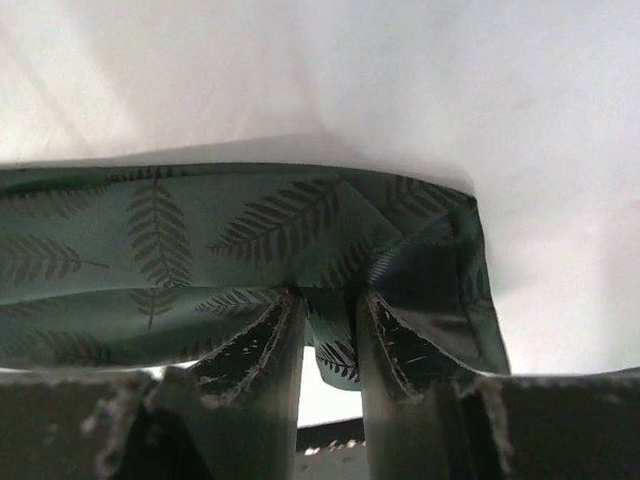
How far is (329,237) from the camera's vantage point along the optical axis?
13.1 centimetres

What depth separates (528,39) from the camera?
10.4 centimetres

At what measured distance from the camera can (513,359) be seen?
0.568 feet

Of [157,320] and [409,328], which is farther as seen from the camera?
[157,320]

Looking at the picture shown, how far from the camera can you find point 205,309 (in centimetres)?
14.9

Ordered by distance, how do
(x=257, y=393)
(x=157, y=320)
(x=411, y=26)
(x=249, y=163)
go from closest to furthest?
(x=257, y=393), (x=411, y=26), (x=249, y=163), (x=157, y=320)

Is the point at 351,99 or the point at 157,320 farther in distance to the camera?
the point at 157,320

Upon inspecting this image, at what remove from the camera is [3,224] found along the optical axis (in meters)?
0.13

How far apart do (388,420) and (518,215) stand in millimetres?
81

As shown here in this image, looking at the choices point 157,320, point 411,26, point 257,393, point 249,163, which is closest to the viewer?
point 257,393

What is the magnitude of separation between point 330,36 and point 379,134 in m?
0.03

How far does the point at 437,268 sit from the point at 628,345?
0.300ft

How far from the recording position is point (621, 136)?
117 mm

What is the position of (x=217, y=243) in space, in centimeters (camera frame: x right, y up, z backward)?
(-3.0, -0.1, -13.4)

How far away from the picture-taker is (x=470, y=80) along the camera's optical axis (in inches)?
4.31

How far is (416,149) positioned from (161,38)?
6.8cm

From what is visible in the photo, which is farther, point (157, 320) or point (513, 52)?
point (157, 320)

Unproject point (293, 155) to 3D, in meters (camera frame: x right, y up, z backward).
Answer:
(-0.007, 0.023, -0.123)

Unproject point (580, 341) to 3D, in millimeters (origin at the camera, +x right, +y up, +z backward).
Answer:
(97, -38, -166)

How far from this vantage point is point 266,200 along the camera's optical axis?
12.8 cm

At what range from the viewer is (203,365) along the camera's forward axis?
86 millimetres

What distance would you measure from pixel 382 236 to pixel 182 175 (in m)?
0.06
